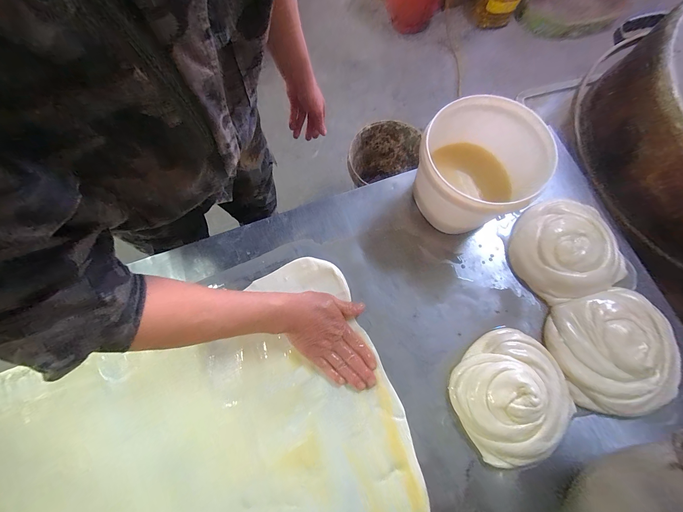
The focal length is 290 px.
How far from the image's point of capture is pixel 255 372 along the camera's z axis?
1.600 feet

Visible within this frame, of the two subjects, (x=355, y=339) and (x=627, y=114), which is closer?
(x=355, y=339)

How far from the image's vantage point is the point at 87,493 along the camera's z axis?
0.453m

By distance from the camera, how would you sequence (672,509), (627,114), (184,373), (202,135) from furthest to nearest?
(627,114), (184,373), (672,509), (202,135)

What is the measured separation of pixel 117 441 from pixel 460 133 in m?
0.792

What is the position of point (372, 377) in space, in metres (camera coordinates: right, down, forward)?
(0.050, 0.198, 0.467)

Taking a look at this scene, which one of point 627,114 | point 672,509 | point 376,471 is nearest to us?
point 672,509

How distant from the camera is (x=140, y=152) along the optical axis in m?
0.259

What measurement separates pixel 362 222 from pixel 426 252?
0.134 m

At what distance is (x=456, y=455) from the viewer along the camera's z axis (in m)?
0.452

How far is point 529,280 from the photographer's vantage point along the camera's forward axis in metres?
0.510

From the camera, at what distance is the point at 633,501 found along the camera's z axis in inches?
13.16

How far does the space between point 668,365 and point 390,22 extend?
2051 mm

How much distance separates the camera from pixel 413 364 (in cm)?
48.7

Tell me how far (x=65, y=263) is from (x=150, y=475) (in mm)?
424

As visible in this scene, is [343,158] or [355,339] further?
[343,158]

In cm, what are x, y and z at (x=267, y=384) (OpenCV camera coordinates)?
(-12.5, 21.7, 48.4)

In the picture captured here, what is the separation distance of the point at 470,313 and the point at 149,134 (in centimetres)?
51.3

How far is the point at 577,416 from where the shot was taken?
0.456 m

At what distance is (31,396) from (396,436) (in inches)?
24.66

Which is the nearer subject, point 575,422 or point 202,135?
point 202,135

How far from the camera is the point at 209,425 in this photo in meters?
0.473

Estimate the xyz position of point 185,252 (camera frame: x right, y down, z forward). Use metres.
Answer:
(-0.302, -0.006, 0.556)
